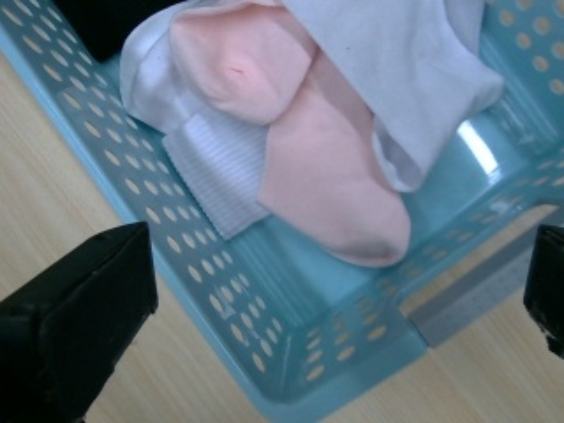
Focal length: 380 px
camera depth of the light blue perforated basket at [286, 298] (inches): 9
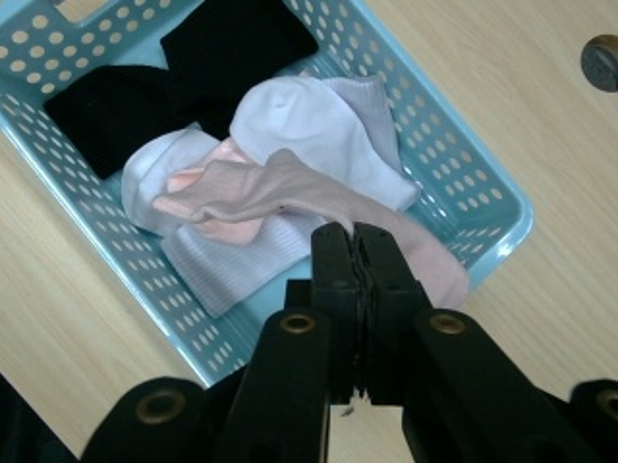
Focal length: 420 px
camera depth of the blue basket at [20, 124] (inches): 10
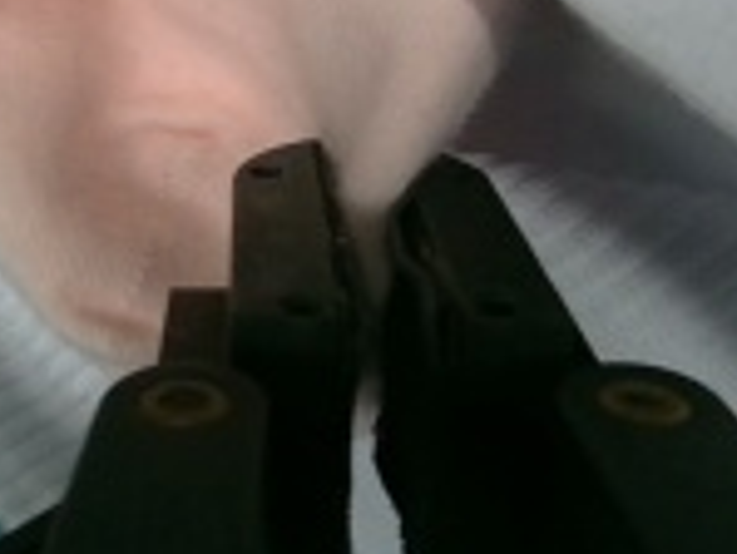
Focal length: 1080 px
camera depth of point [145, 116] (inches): 4
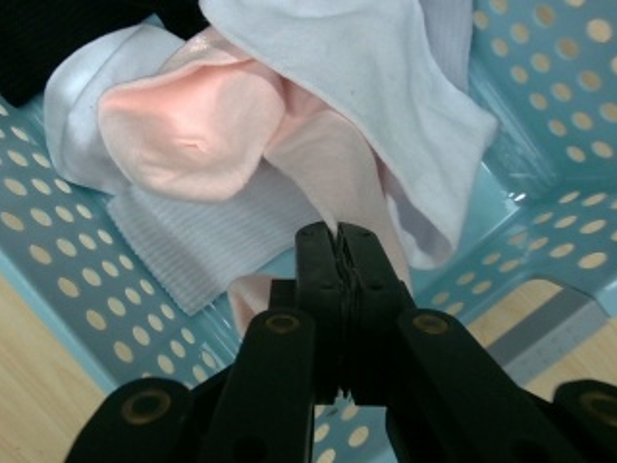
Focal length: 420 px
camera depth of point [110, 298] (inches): 6
